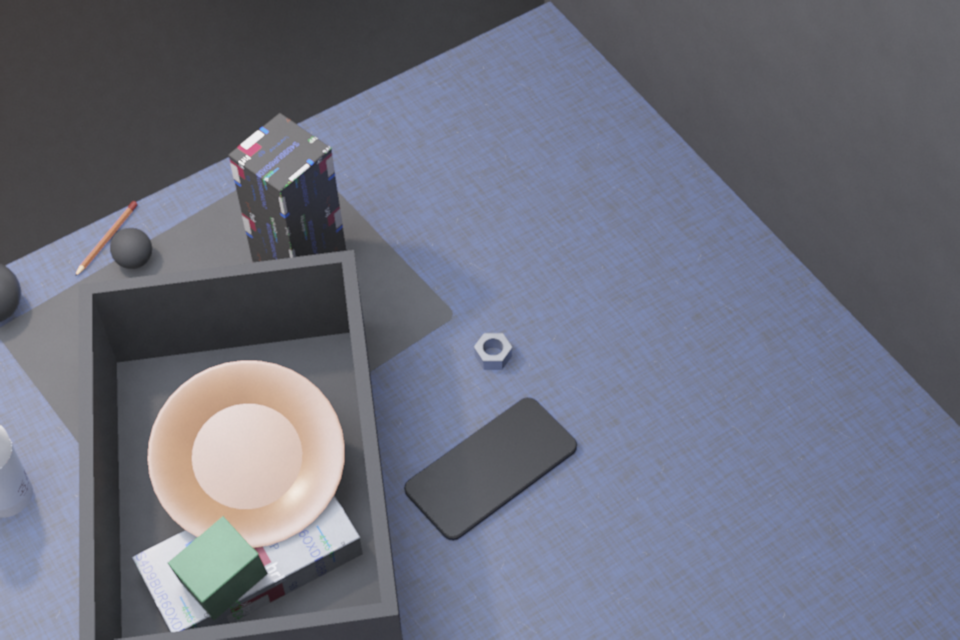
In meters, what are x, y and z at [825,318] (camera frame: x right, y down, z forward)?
(0.346, -0.002, 1.679)

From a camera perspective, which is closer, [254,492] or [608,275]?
[254,492]

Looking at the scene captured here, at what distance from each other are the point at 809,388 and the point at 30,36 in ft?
6.683

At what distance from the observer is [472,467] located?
1.581 m

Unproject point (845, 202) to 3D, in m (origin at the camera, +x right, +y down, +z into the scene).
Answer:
(0.346, -0.111, 1.590)

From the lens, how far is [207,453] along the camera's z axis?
1.537 metres

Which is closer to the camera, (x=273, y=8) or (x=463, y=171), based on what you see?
(x=463, y=171)

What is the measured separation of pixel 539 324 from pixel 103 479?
1.499 ft

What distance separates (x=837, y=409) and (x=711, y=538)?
0.191 m

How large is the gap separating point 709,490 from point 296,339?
435mm

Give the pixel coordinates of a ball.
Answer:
(131, 248)

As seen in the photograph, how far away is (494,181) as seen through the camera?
1.791m

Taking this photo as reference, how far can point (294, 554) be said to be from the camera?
1500mm

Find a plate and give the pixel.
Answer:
[246, 451]

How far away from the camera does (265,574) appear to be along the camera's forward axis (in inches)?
58.19

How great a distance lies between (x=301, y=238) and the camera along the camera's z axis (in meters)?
1.621

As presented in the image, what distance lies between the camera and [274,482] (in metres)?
1.532

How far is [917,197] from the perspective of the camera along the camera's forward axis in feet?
4.862
